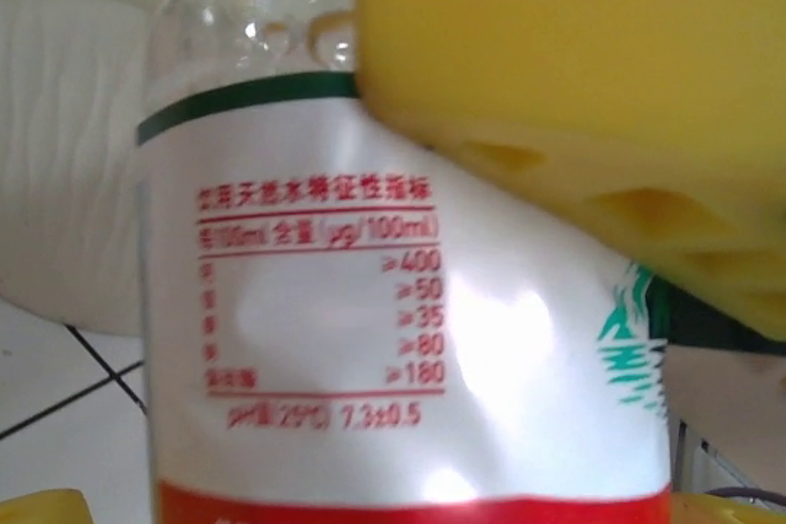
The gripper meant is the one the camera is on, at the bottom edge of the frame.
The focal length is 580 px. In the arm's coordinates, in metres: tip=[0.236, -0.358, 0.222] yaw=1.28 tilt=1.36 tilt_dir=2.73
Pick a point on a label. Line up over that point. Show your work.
Label: at (340, 322)
Going straight down, the gripper lands at: (374, 520)
Offset right in the picture: about -0.028 m
Offset up in the picture: about -0.008 m, after correcting for the viewing angle (in raw pixels, the point is above the landing spot)
Picture right, in the arm's axes = (cos(yaw), sin(yaw)) = (cos(1.28), sin(1.28)) = (0.287, 0.958)
Picture up, in the arm's axes = (-sin(yaw), cos(yaw)) = (-0.958, 0.287)
Move = offset right * picture right + offset up * picture up = -0.028 * (0.287, 0.958) + (-0.008) * (-0.958, 0.287) = (0.000, -0.029) m
New position = tip + move = (0.236, -0.358) + (0.000, -0.029) = (0.236, -0.387) m
Length of the move = sqrt(0.000^2 + (-0.029)^2) = 0.029 m
Lined up before moving (within 0.02 m)? 0.029 >= 0.02, so no
